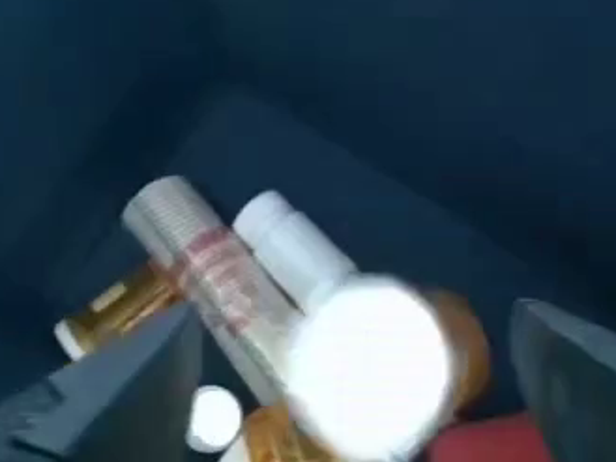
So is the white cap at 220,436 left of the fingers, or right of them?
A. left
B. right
A
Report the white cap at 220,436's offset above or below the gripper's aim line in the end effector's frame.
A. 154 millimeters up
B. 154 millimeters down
B
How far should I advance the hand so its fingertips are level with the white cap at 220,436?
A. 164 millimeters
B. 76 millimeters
A
